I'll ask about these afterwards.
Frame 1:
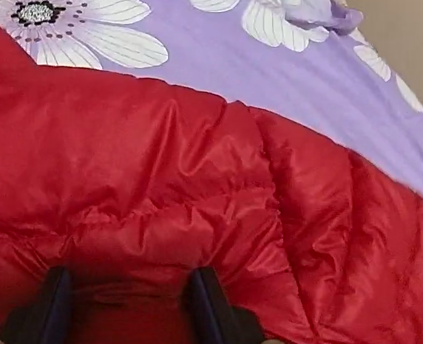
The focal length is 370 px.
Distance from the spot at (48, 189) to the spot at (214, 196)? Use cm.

5.2 cm

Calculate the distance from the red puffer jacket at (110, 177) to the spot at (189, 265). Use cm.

3.7 cm

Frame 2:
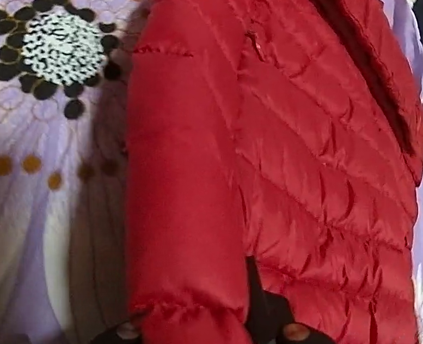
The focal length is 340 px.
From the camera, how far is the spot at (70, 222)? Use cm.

9.6 cm

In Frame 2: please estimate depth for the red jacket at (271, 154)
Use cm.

14.9 cm

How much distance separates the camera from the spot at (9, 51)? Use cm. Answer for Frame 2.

8.8 cm

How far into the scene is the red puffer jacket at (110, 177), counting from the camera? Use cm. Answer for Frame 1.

11.1 cm

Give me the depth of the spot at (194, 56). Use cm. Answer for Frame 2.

11.3 cm

